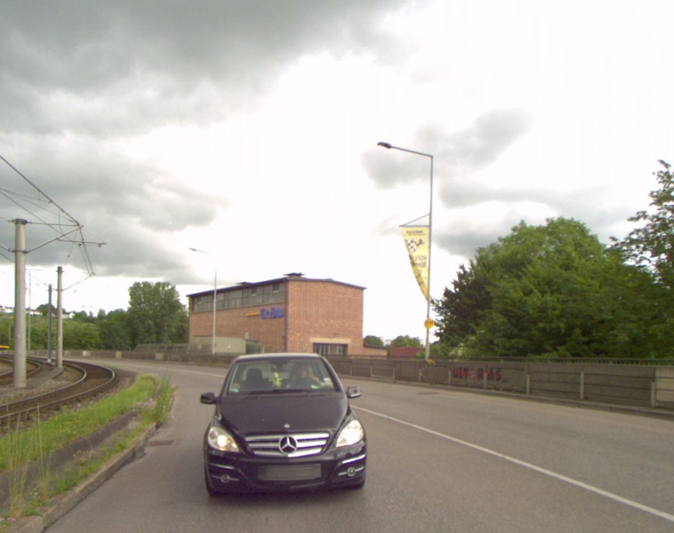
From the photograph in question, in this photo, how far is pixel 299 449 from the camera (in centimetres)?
483

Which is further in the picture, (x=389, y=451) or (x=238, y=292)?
(x=238, y=292)

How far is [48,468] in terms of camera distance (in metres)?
5.61

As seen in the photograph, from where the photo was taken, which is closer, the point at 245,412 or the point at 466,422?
the point at 245,412

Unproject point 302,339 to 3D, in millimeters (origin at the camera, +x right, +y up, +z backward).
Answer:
(-3768, -7651, -52990)

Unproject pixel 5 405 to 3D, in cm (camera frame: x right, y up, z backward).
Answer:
(-1046, -432, -1506)

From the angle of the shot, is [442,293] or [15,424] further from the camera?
[442,293]

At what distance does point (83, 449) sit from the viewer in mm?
6870

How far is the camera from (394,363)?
75.7ft

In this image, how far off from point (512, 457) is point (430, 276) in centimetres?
1648

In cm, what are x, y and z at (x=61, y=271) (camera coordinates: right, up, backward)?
(-1858, -40, -3392)

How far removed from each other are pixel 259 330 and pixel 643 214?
4345 centimetres

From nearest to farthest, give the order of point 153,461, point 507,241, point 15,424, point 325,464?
point 325,464, point 153,461, point 15,424, point 507,241

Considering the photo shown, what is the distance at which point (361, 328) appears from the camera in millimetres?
58842

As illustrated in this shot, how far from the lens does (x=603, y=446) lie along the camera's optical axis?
8.55 metres

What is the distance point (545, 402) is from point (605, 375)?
1779 mm

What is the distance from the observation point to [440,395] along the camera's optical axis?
17785mm

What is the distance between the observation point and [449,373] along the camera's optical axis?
1920cm

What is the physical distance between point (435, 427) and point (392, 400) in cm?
580

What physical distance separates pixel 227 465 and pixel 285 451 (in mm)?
629

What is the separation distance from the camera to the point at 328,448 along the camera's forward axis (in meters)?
4.94

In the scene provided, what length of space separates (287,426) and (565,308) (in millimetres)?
20659

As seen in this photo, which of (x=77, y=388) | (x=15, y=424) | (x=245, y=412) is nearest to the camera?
(x=245, y=412)
